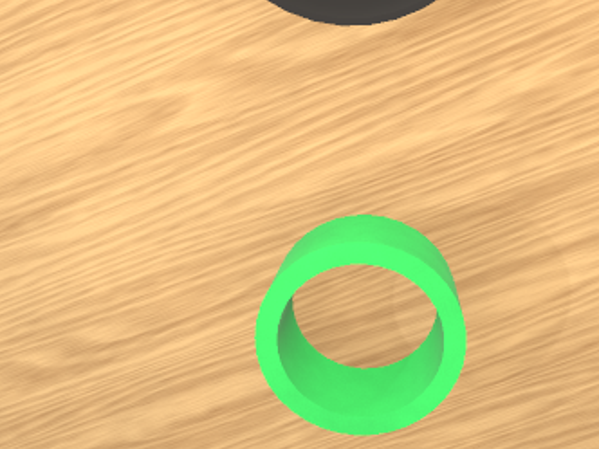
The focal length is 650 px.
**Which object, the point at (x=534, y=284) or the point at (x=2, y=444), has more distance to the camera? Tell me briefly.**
The point at (x=2, y=444) sits farther back.

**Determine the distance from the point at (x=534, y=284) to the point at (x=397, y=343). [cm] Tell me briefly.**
Roughly 7.8cm.

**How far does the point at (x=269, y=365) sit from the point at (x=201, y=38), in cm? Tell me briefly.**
Roughly 15.5cm.

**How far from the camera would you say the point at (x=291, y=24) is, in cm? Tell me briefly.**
It's about 30.4cm away.

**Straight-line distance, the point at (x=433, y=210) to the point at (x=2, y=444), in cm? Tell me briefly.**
Around 27.9cm.

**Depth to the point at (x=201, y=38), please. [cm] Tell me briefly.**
Depth: 31.2cm.

